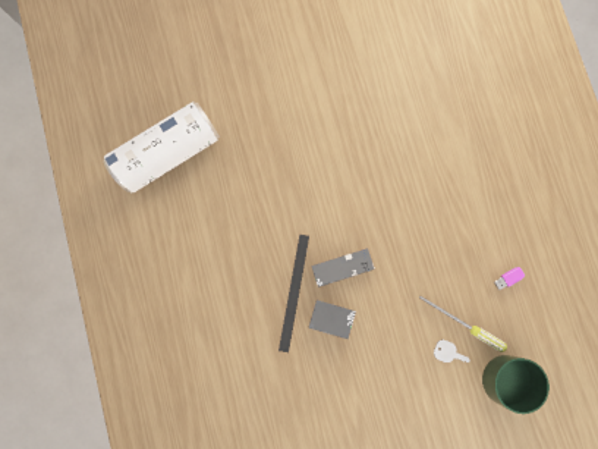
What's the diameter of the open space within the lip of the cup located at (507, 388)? Roughly 5.8 cm
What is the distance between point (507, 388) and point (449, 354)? Roughly 8.3 cm
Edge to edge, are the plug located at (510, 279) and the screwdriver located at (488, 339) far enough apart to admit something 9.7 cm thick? No
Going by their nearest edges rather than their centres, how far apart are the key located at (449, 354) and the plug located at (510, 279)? Roughly 8.9 cm
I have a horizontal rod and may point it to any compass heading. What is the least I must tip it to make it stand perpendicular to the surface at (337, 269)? Roughly 89°
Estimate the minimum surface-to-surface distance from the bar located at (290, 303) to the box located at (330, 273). Roughly 1.0 cm
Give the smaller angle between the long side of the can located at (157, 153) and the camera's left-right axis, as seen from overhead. Roughly 33°
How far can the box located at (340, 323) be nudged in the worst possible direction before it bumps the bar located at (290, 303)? Roughly 2.0 cm
